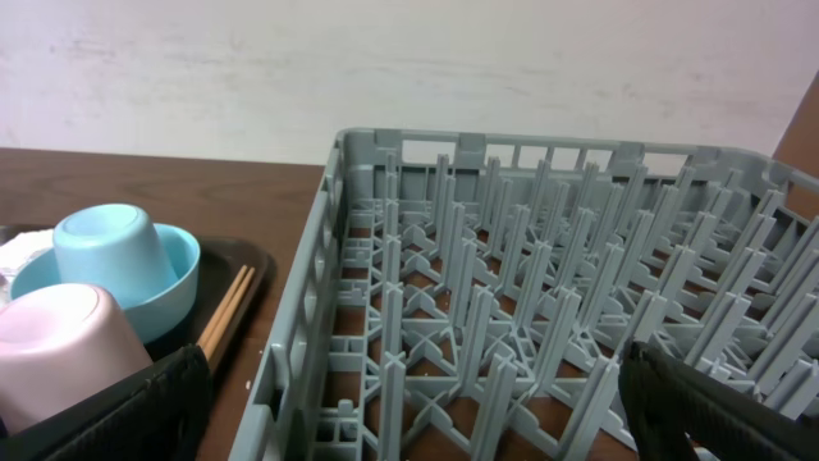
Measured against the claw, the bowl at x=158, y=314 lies left.
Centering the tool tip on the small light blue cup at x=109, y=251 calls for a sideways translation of nineteen centimetres left.
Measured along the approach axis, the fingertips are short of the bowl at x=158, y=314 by sixteen centimetres.
